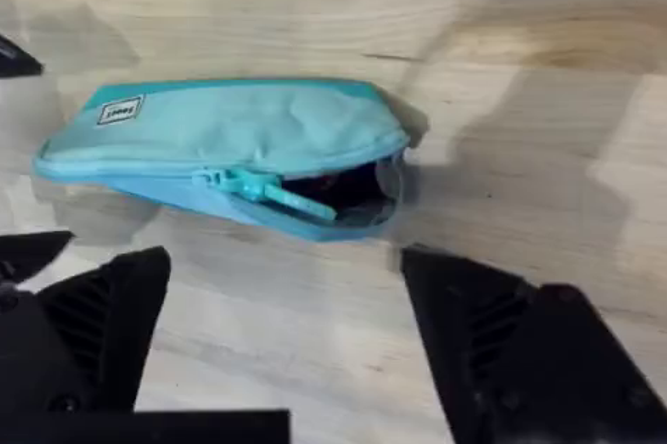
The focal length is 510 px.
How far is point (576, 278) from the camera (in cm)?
30.2
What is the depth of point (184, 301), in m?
0.41
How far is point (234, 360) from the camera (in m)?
0.41
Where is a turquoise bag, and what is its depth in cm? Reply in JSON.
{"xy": [271, 153], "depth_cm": 26.2}
